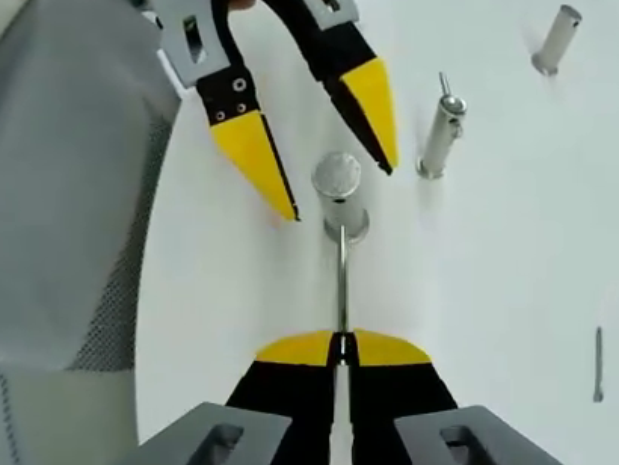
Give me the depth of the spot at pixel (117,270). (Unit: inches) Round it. 9
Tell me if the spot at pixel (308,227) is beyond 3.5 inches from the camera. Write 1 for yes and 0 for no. 1
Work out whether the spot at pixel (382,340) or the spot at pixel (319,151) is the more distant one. spot at pixel (319,151)
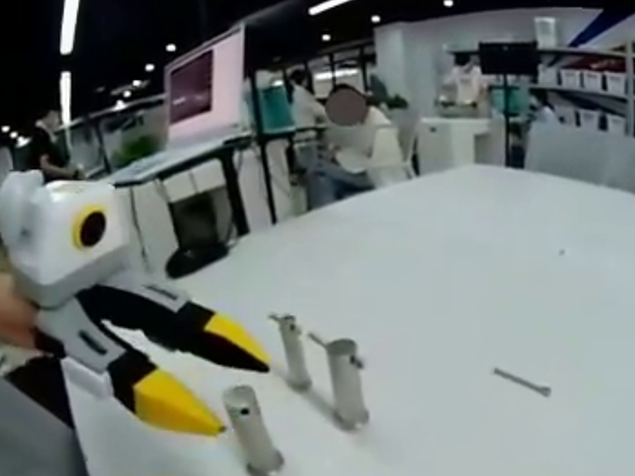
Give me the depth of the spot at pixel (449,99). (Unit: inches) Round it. 195
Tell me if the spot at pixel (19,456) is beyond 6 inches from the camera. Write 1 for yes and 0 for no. 1
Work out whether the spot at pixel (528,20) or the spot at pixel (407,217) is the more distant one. spot at pixel (528,20)
